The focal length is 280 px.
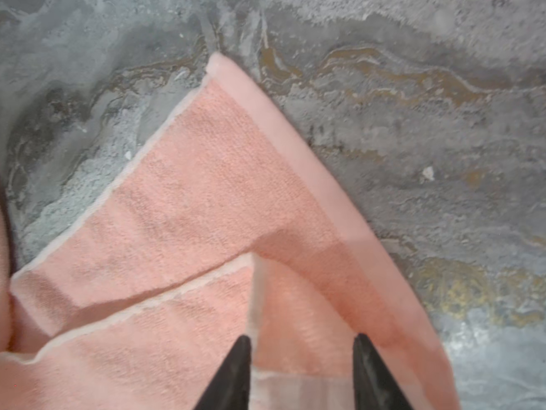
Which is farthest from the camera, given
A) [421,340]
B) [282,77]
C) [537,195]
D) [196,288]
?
[196,288]

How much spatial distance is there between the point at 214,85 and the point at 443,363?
0.652 ft

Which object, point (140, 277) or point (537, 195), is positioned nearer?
point (537, 195)

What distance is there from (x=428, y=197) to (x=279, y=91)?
0.332 ft

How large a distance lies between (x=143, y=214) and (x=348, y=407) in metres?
0.17

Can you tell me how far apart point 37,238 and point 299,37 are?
255 mm

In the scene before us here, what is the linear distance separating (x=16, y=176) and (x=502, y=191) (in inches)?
13.90

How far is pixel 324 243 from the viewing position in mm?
159

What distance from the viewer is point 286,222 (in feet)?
0.55

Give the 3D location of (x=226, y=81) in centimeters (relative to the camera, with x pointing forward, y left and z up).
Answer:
(17.7, 2.9, 7.3)

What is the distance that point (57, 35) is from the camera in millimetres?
232

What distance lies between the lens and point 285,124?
16.4 centimetres

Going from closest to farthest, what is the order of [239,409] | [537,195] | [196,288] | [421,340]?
1. [239,409]
2. [537,195]
3. [421,340]
4. [196,288]

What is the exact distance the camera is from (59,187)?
23.9cm

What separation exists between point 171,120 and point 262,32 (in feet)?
0.27

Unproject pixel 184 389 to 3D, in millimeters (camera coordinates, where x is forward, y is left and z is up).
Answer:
(192, 55, -111)

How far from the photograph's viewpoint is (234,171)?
0.18m

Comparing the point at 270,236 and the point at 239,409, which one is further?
the point at 270,236

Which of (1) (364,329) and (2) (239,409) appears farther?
(1) (364,329)

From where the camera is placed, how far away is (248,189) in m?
0.18

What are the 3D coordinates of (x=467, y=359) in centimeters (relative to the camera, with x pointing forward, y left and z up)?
(13.4, -9.9, -7.3)

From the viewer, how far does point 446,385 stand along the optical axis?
137 millimetres

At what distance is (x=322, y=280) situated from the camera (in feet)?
0.52
